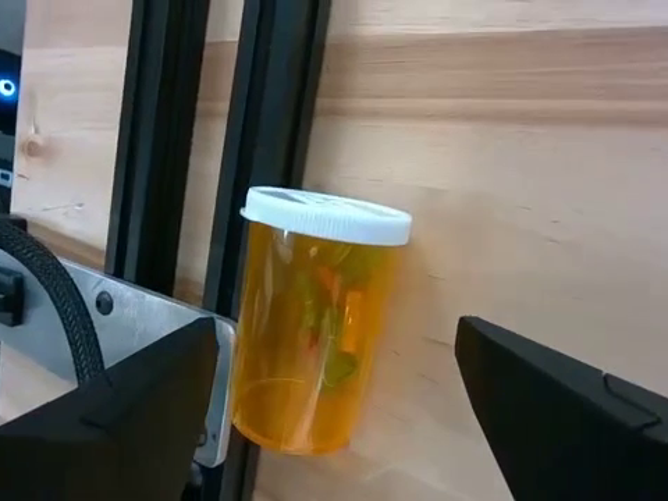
Prompt: Is the small orange bottle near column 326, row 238 less than 1.1 centimetres from where the fingers end?
Response: no

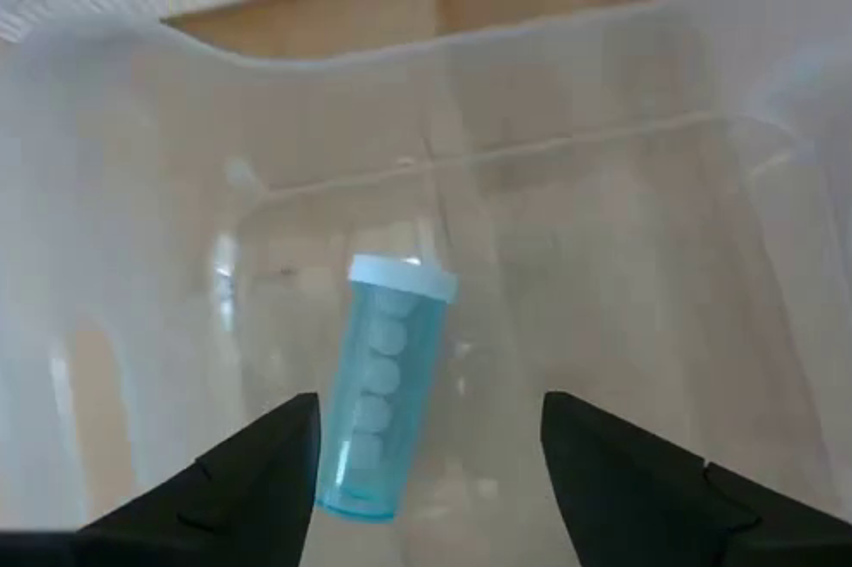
Prompt: Is the white cap less than 2.8 centimetres from where the fingers end?
Response: no

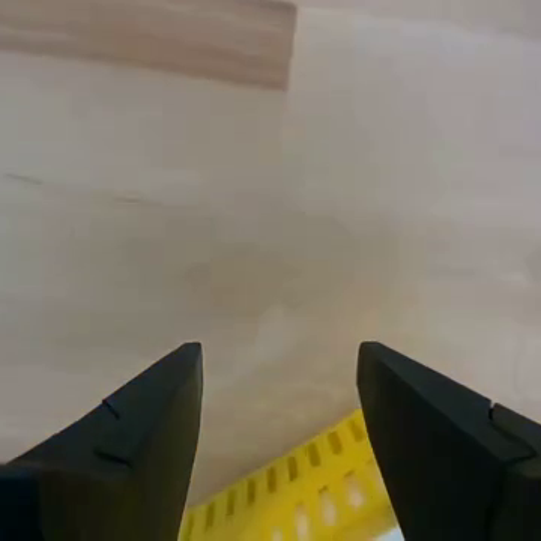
Prompt: Is the yellow tray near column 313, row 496 less than 7 centimetres from where the fingers end?
Response: yes

